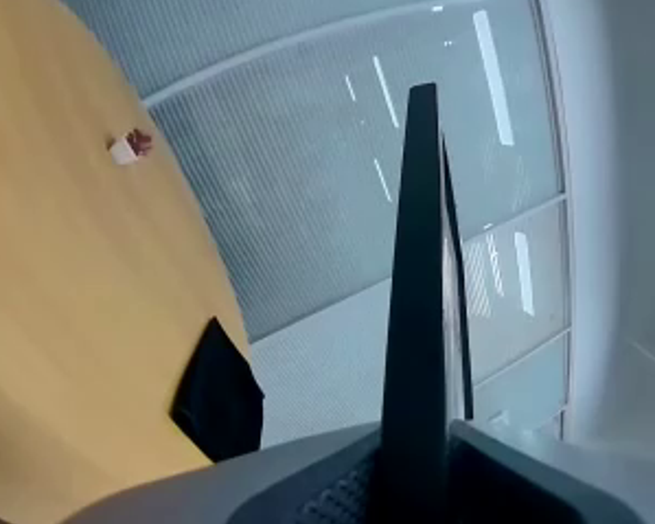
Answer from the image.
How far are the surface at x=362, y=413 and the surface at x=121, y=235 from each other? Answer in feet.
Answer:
around 6 ft
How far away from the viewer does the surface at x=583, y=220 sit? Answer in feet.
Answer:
around 6 ft
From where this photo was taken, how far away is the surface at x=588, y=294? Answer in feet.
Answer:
around 6 ft
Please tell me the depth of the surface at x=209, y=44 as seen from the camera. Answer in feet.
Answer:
around 4 ft
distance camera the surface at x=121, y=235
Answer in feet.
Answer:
around 2 ft
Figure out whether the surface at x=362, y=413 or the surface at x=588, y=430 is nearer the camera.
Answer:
the surface at x=362, y=413
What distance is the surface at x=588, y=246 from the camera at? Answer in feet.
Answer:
around 6 ft
